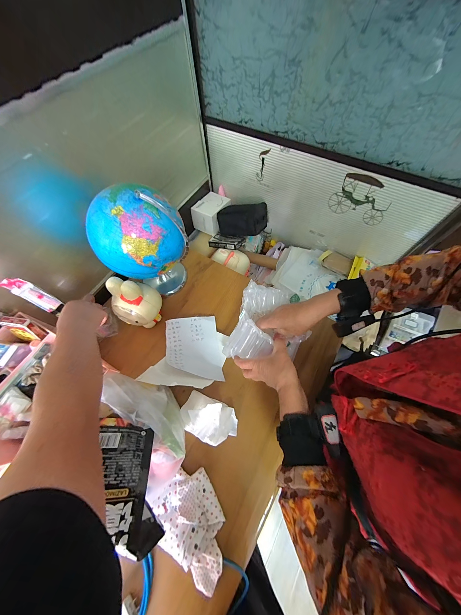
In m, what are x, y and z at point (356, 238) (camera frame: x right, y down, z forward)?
(0.480, -0.265, 0.794)

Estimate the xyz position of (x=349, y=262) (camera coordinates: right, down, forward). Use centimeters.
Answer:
(49.4, -18.8, 86.2)

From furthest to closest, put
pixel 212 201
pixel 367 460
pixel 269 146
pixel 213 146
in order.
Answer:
pixel 212 201, pixel 213 146, pixel 269 146, pixel 367 460

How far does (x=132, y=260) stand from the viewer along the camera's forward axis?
45.7 centimetres

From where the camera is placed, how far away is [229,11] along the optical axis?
0.485 metres

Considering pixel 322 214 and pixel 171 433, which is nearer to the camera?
pixel 171 433

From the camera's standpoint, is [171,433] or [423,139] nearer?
[171,433]

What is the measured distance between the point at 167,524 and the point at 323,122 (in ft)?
3.366

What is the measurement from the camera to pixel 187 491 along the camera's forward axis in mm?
442

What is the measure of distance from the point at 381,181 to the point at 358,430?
693 millimetres

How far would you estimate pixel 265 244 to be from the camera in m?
1.061

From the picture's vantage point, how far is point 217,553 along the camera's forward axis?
0.408 meters

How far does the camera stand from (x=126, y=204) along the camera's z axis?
424 mm

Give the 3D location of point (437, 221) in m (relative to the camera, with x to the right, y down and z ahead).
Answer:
(0.624, -0.260, 0.628)

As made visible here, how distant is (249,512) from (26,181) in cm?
91.9

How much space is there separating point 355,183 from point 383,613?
0.841m

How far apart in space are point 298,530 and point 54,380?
36.8 centimetres

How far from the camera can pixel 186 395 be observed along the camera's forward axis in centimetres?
53.8

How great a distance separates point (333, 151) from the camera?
24.03 inches

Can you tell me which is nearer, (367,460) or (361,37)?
(367,460)

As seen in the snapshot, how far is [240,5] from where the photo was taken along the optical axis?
470mm

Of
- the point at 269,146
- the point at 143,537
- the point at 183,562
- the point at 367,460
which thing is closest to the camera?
the point at 367,460

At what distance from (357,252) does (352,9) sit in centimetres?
62.9
